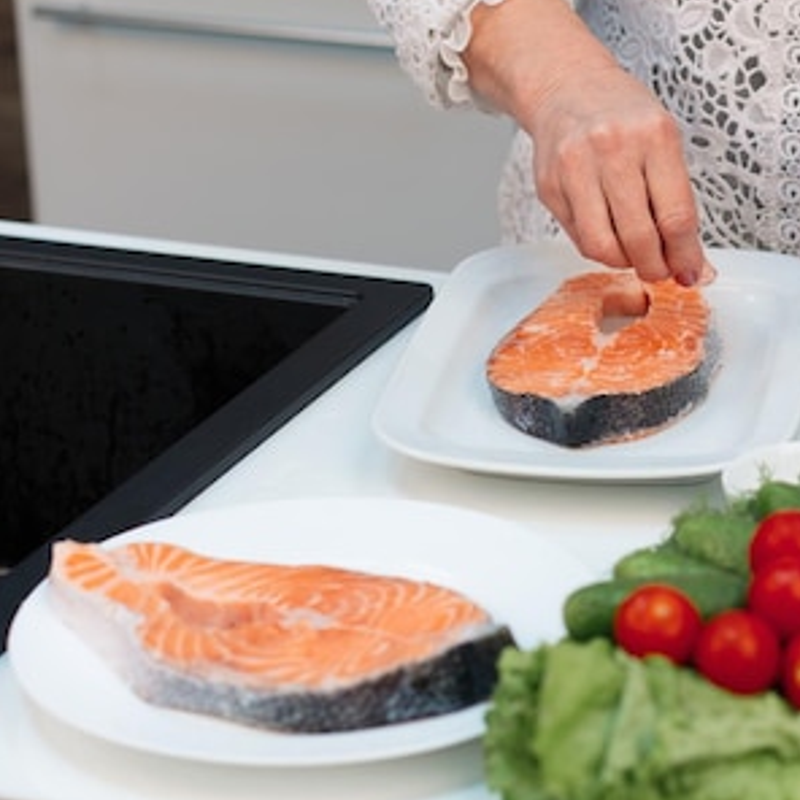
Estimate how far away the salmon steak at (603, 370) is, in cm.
136.3
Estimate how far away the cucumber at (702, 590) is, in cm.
100.8
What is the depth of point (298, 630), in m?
1.166
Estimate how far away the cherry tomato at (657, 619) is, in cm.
97.2
